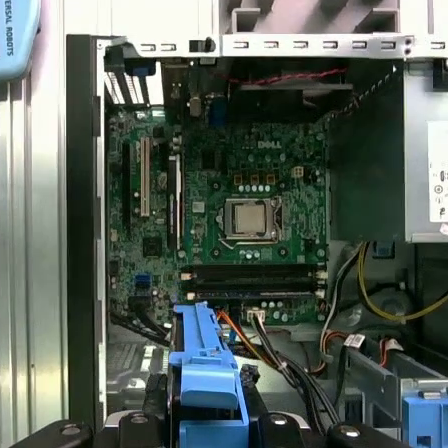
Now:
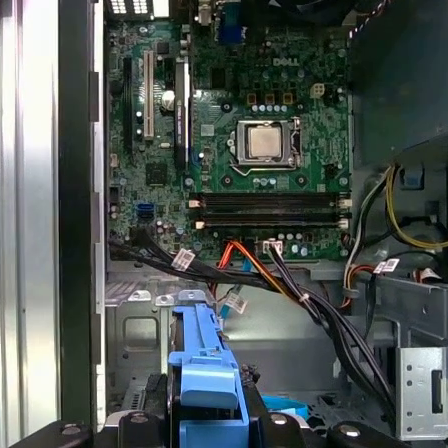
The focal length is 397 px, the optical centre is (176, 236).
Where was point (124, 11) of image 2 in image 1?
[123, 101]
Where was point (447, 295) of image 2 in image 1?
[398, 382]
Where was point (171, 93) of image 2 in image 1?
[165, 175]
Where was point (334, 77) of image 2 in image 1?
[313, 158]
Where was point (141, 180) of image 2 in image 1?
[138, 252]
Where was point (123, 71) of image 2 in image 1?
[122, 153]
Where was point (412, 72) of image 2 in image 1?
[375, 176]
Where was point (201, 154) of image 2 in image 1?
[192, 229]
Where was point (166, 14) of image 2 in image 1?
[161, 102]
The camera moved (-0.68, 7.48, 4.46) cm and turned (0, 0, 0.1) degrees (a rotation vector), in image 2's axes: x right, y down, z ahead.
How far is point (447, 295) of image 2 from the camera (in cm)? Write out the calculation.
In image 1: (398, 382)
Lens distortion: small
Without the rotation = (398, 382) rotated by (0, 0, -0.1) degrees = (398, 382)
Shift in y = 382 - 295 = 87 px
Pixels from centre = 382 - 236 = 146 px
Depth = (focal length * move down - pixels from centre * move ahead) / shift = (397 * 7.48 - 146 * 4.46) / 87 = (2969.56 - 651.16) / 87 = 2318.4 / 87 = 26.6 cm
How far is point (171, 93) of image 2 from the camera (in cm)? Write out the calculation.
In image 1: (165, 175)
Lens distortion: small
Without the rotation = (165, 175) rotated by (0, 0, -0.1) degrees = (165, 175)
Shift in y = 175 - 93 = 82 px
Pixels from centre = 175 - 236 = -61 px
Depth = (focal length * move down - pixels from centre * move ahead) / shift = (397 * 7.48 - (-61) * 4.46) / 82 = (2969.56 - (-272.06)) / 82 = 3241.62 / 82 = 39.5 cm
